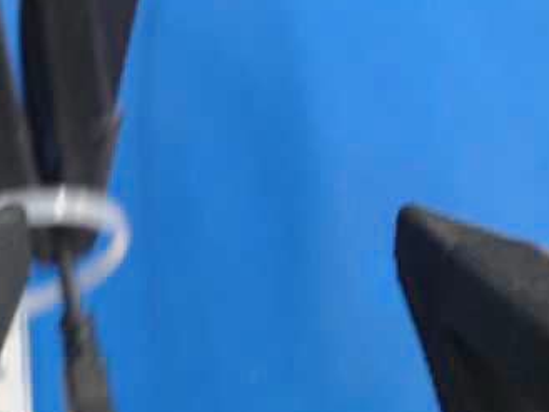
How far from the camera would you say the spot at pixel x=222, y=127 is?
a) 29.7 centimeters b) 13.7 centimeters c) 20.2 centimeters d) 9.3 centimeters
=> a
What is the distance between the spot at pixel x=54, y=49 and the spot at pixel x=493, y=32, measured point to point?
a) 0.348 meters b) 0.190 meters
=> b
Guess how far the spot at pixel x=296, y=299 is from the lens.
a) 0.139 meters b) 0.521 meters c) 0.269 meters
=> c
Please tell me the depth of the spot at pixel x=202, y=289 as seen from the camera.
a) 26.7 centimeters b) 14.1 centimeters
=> a
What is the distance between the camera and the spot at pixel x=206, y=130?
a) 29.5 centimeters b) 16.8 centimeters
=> a
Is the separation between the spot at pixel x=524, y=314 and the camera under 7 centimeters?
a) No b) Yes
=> a
